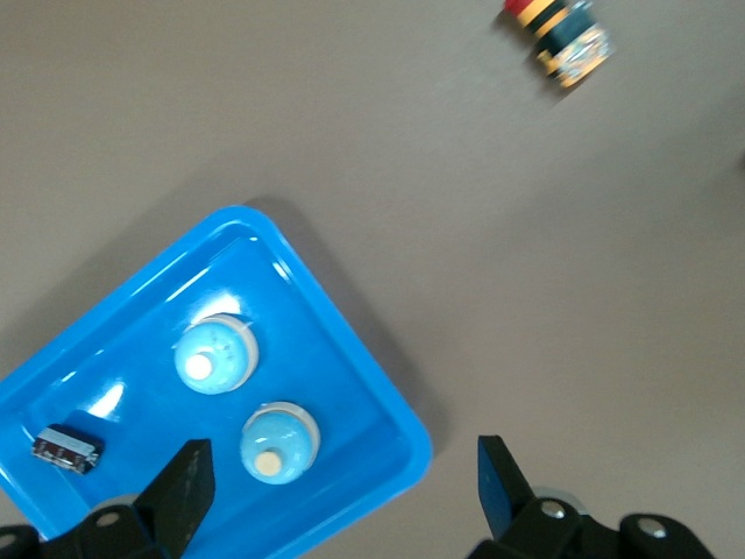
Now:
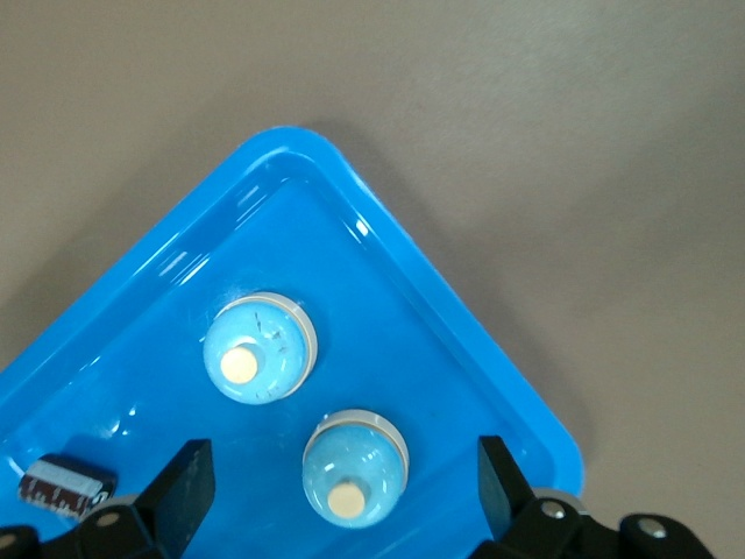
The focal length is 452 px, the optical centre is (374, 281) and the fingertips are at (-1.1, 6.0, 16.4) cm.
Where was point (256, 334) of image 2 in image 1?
[212, 346]
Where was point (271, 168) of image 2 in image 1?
[228, 233]
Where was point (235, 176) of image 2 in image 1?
[201, 237]
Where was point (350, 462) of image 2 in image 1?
[275, 438]
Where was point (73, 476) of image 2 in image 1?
[73, 441]
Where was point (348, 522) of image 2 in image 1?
[269, 479]
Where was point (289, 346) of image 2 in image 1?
[235, 355]
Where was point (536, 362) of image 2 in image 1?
[409, 377]
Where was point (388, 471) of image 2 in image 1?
[301, 445]
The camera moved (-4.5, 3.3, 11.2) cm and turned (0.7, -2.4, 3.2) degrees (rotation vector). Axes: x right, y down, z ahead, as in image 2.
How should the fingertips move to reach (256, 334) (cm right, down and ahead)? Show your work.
Same point in image 1: (212, 346)
Lens distortion: small
With the camera's turn undone = (212, 346) rotated by (-0.7, 2.4, -3.2) degrees = (237, 359)
Shift in y = 359 - 334 = 25 px
Pixels from centre = 359 - 281 = 78 px
Depth = (focal length * move down - pixels from centre * move ahead) / shift = (452 * 3.3 - 78 * 11.2) / 25 = (1491.6 - 873.6) / 25 = 618 / 25 = 24.7 cm
Right of the camera = (x - centre x) * depth / focal length = (256 - 374) * 24.7 / 452 = -6.4 cm
Down from the camera = (y - centre y) * depth / focal length = (334 - 281) * 24.7 / 452 = 2.9 cm
From the fingertips = (right, down, depth) - fingertips = (-6.4, 2.9, 24.7) - (-1.1, 6.0, 16.4) = (-5.3, -3.1, 8.3) cm
Would the fingertips close on that exact spot? no
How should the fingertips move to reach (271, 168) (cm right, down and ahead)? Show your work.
Same point in image 1: (228, 233)
Lens distortion: small
With the camera's turn undone = (228, 233) rotated by (-0.7, 2.4, -3.2) degrees = (247, 247)
Shift in y = 247 - 168 = 79 px
Pixels from centre = 247 - 281 = -34 px
Depth = (focal length * move down - pixels from centre * move ahead) / shift = (452 * 3.3 - (-34) * 11.2) / 79 = (1491.6 - (-380.8)) / 79 = 1872.4 / 79 = 23.7 cm
Right of the camera = (x - centre x) * depth / focal length = (271 - 374) * 23.7 / 452 = -5.4 cm
Down from the camera = (y - centre y) * depth / focal length = (168 - 281) * 23.7 / 452 = -5.9 cm
From the fingertips = (right, down, depth) - fingertips = (-5.4, -5.9, 23.7) - (-1.1, 6.0, 16.4) = (-4.3, -11.9, 7.3) cm
Would the fingertips close on that exact spot? no
